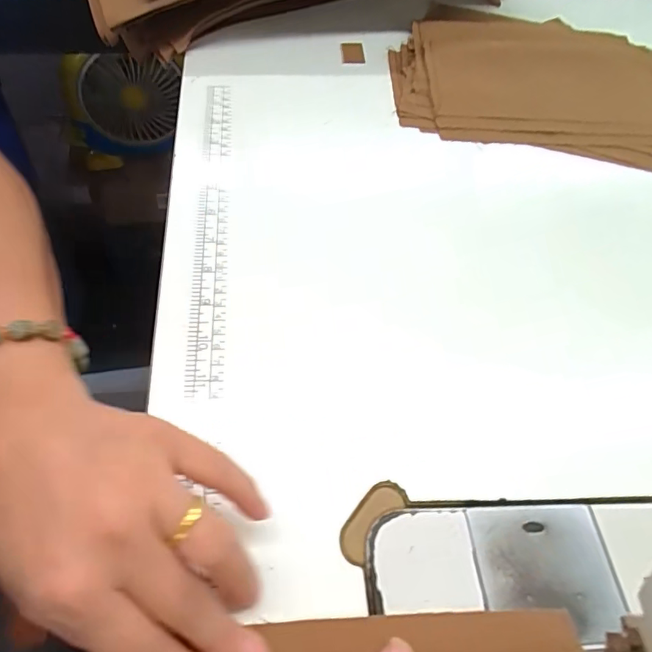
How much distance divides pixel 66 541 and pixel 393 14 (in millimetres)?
542

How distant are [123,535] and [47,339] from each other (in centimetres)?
11.0

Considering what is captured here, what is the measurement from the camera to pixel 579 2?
53.5 centimetres

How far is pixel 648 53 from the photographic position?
1.555 feet

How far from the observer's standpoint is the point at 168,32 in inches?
16.24

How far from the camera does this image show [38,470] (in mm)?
190

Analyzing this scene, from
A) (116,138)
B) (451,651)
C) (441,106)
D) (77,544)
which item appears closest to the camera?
(77,544)

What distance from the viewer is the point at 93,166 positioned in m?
0.83

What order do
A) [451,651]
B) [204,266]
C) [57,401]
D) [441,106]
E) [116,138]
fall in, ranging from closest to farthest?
[57,401]
[451,651]
[204,266]
[441,106]
[116,138]

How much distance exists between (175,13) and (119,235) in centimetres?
59.8

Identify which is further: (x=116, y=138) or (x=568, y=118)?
(x=116, y=138)

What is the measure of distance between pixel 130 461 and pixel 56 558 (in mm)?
40

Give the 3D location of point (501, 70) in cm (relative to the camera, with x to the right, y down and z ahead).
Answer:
(15.2, -23.3, 43.0)

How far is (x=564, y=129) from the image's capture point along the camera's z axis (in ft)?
1.37

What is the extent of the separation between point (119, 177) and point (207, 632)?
0.83 m

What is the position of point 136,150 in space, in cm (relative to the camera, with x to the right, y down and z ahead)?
(-35.7, -32.9, 82.0)

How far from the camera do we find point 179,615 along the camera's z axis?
0.20 meters

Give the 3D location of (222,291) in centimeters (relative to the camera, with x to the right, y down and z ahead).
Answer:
(-7.2, -2.6, 31.3)

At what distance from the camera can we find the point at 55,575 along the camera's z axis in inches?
6.78

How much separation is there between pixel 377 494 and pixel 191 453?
0.346ft

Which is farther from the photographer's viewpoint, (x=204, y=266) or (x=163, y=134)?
(x=163, y=134)

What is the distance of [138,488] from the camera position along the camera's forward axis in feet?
0.63

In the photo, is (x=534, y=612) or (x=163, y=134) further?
(x=163, y=134)
